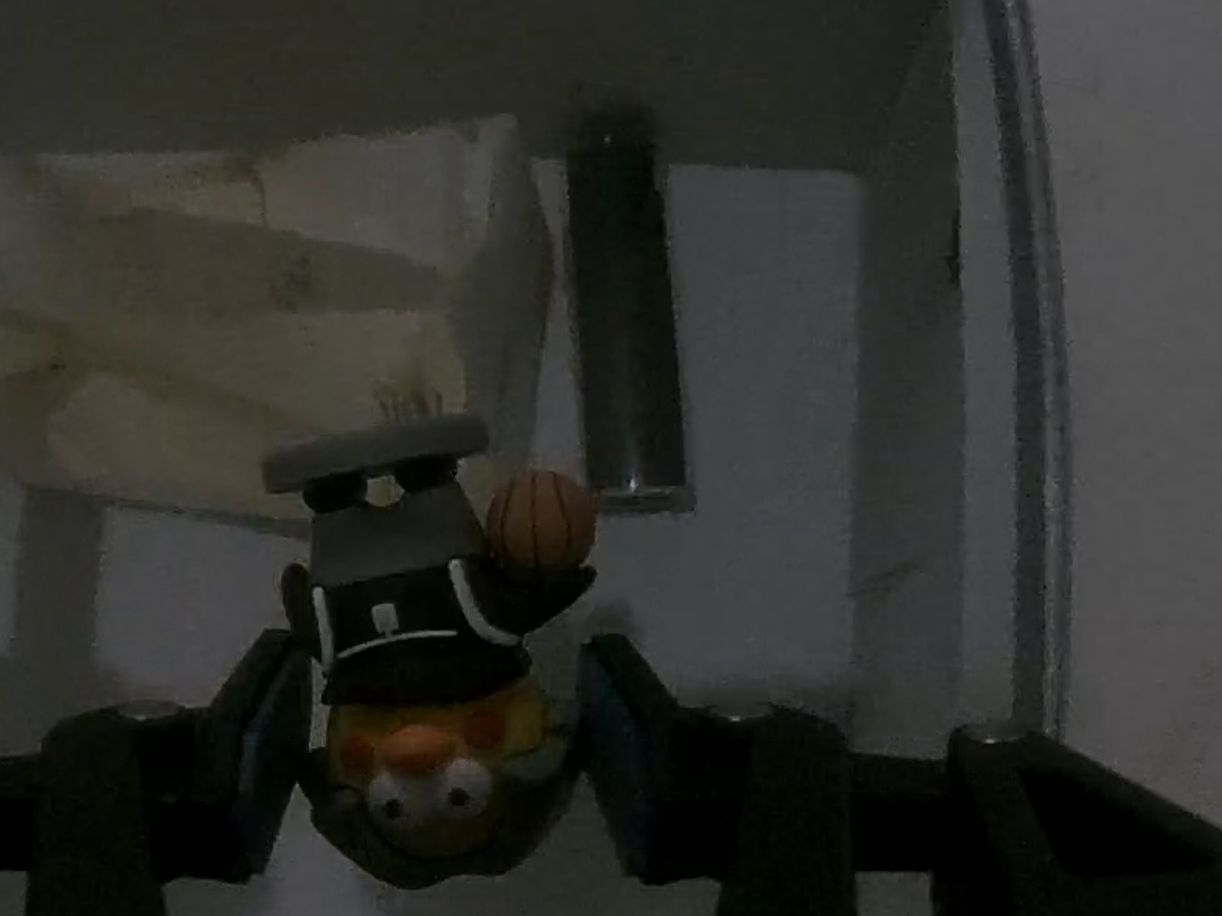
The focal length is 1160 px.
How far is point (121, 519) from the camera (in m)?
0.315
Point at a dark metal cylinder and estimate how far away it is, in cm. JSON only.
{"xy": [614, 166], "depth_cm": 30.5}
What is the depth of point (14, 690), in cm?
30.8
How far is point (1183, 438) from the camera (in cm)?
30.6
